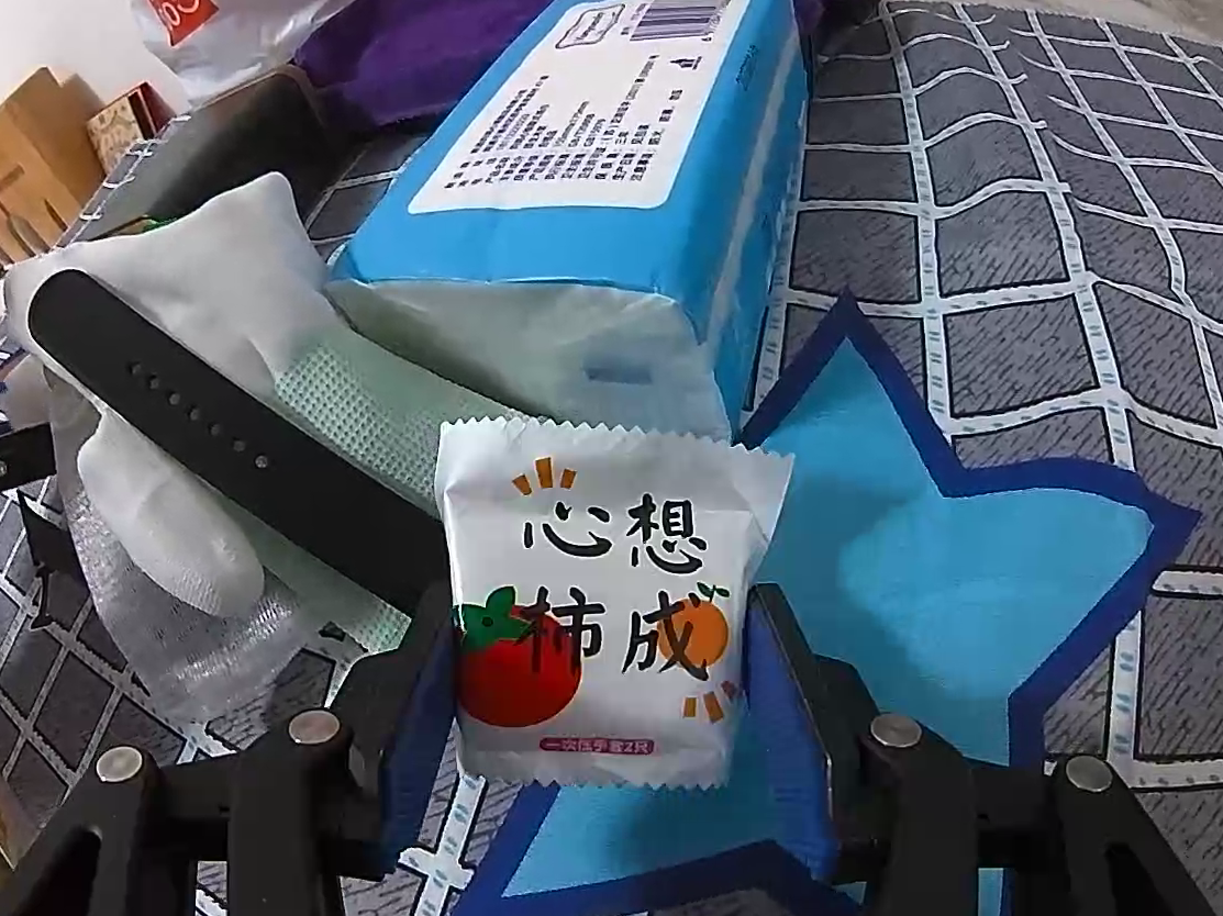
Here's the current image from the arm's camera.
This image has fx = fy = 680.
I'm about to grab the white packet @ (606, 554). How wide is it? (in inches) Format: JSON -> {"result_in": 1.9}
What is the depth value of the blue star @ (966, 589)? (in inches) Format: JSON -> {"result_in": 4.5}
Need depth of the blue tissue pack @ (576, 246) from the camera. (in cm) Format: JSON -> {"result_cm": 12.5}
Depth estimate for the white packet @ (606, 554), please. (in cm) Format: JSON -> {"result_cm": 10.9}
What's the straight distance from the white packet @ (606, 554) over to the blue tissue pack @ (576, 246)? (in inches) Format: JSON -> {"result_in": 2.3}
